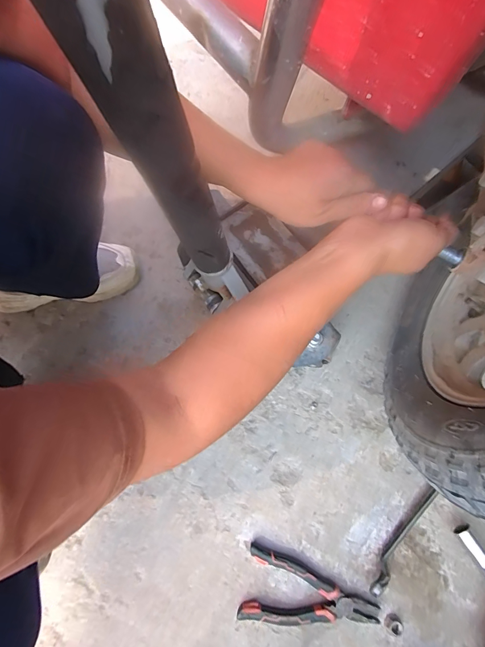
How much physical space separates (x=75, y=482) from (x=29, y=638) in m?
0.14

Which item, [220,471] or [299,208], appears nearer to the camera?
[299,208]

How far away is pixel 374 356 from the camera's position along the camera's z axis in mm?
590

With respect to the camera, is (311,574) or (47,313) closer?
(311,574)

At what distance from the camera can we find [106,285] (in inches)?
23.72

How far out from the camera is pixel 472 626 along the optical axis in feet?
1.55

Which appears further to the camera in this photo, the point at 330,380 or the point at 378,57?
the point at 330,380

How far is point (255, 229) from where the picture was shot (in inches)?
20.18

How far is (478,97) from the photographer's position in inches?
17.31

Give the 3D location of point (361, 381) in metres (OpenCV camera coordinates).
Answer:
(0.197, 0.096, 0.579)

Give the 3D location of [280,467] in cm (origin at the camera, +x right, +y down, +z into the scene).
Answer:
(5.9, 22.4, 54.4)

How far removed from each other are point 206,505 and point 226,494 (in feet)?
0.11

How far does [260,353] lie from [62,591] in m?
0.51

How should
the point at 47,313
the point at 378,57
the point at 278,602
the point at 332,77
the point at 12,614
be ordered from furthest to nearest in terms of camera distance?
the point at 47,313
the point at 278,602
the point at 332,77
the point at 378,57
the point at 12,614

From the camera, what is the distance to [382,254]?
308 mm

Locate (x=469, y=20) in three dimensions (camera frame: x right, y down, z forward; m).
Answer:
(0.137, -0.183, 0.210)

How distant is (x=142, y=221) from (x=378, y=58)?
1.613 ft

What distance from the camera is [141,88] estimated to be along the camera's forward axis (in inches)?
6.65

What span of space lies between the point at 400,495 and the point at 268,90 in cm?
55.6

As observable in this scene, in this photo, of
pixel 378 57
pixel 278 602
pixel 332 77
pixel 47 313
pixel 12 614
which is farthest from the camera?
pixel 47 313

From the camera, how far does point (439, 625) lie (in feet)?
1.56

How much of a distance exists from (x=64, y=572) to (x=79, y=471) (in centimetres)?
45.5

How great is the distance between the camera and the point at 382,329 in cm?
60.6
